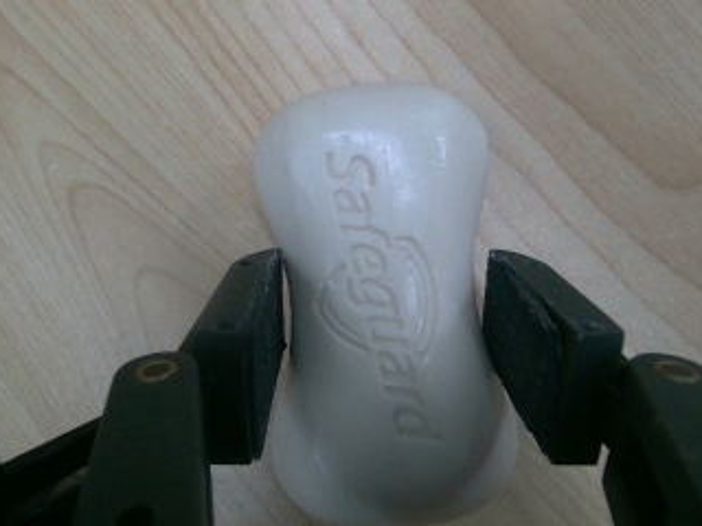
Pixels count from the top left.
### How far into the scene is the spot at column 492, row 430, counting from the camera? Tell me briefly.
That's 8.6 centimeters.

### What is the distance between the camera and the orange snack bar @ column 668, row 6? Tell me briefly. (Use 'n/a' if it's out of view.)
n/a

